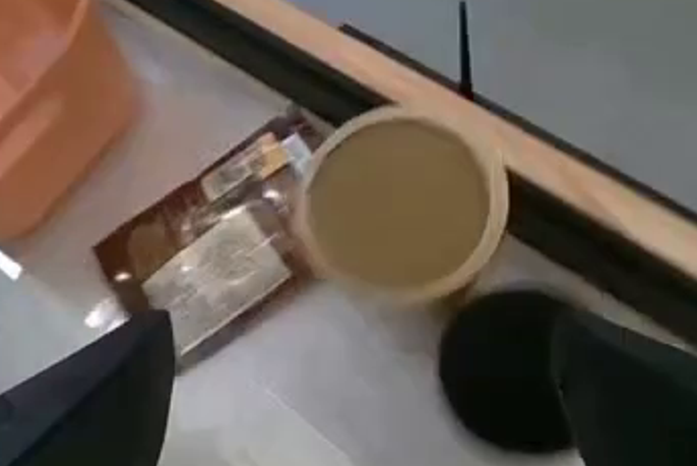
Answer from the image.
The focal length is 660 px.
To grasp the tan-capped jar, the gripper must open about 0.059 meters.
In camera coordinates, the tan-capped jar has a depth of 0.188 meters.
